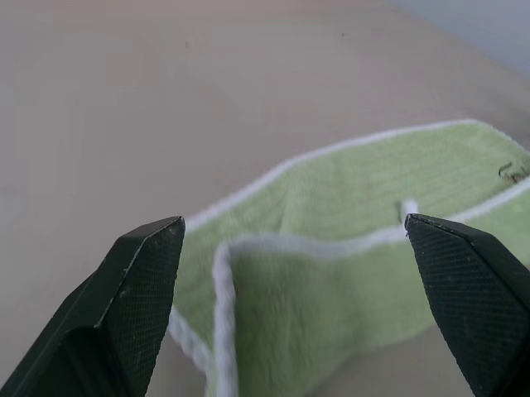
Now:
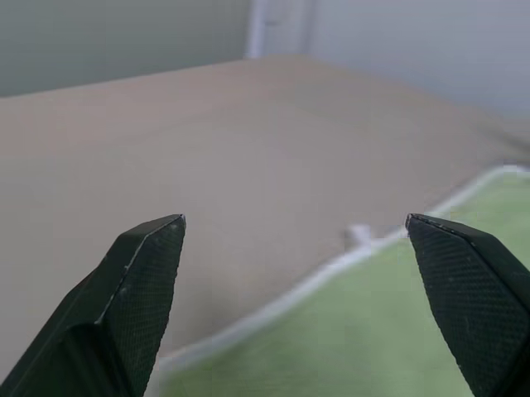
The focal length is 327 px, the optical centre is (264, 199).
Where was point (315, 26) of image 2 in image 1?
out of view
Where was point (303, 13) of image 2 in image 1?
out of view
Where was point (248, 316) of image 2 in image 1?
[231, 194]
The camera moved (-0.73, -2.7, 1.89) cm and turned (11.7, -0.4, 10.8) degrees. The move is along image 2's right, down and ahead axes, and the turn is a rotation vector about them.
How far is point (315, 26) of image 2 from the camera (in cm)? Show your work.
Match in image 1: out of view, so can't triangulate
Estimated depth: about 92.2 cm
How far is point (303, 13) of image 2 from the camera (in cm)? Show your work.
Match in image 1: out of view, so can't triangulate
Estimated depth: about 92.7 cm
